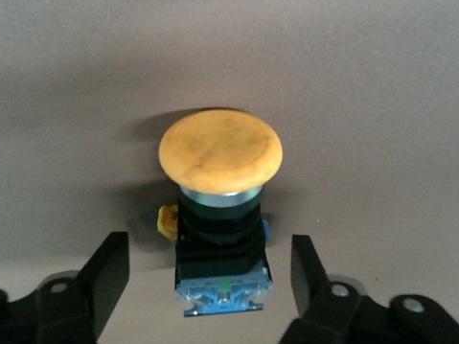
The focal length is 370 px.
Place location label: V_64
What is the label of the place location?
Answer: V_64
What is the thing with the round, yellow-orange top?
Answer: It looks like an industrial push button with a mushroom-shaped head.
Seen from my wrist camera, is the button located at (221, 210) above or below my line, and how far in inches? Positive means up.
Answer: 1.5
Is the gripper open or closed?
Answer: It's open.
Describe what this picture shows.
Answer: A push button with a round yellow-orange cap, a black body and a clear blue base lies on a plain grey surface between two black gripper fingers.
